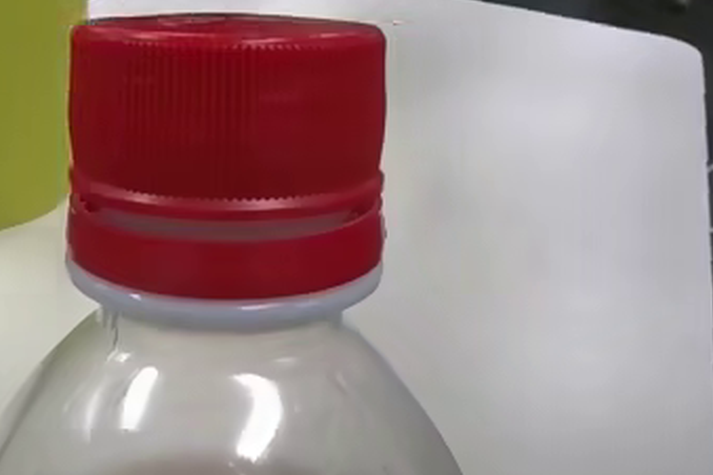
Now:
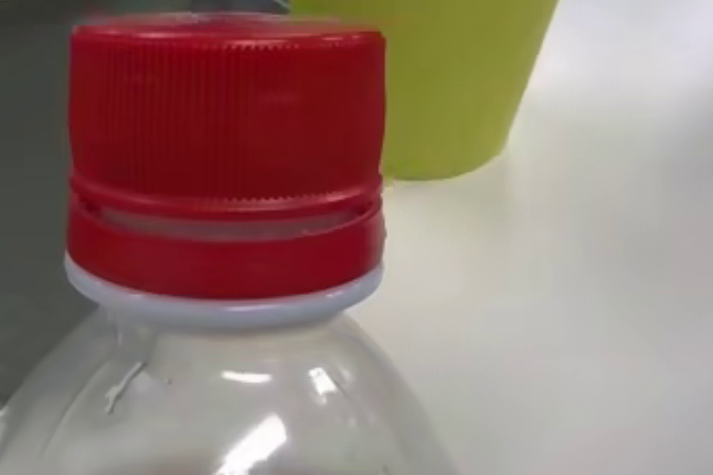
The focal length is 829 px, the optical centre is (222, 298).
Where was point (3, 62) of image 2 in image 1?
out of view
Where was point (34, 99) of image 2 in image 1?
out of view
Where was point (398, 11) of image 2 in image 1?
out of view
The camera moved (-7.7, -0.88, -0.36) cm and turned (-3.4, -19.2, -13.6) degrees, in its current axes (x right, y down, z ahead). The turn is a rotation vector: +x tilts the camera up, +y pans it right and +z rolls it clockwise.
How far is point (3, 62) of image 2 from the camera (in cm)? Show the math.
In image 1: out of view, so can't triangulate
Estimated depth ≈ 27.7 cm
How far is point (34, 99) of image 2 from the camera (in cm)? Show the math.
In image 1: out of view, so can't triangulate
Estimated depth ≈ 29.5 cm
